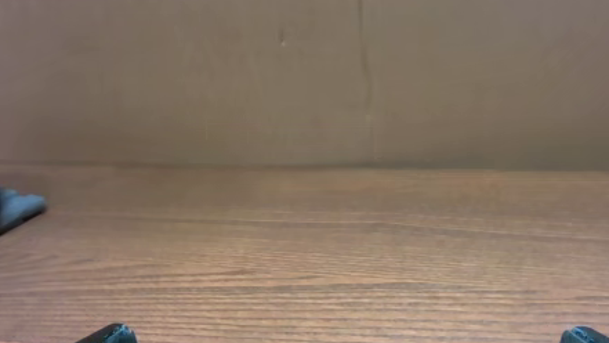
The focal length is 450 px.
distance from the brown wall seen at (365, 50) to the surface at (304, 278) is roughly 29.3 cm
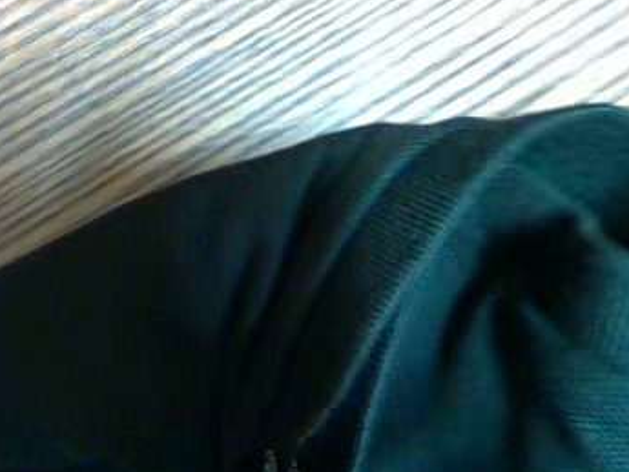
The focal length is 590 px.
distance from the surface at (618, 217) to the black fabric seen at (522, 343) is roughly 2.8 cm
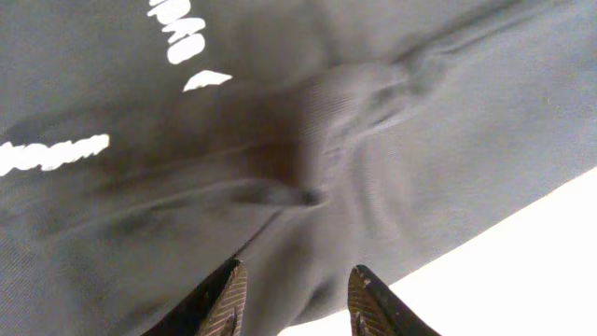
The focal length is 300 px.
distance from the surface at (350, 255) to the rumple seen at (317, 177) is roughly 5.2 cm
